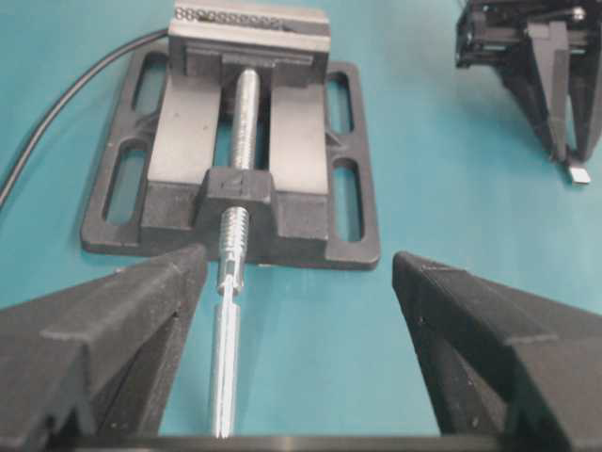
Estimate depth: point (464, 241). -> 367 millimetres
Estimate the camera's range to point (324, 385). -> 296 millimetres
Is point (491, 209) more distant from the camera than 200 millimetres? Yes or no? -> Yes
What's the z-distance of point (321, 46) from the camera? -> 384 millimetres
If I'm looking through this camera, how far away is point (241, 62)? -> 374 millimetres
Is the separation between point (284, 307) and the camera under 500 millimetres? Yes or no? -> Yes
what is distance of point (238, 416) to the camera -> 281 millimetres
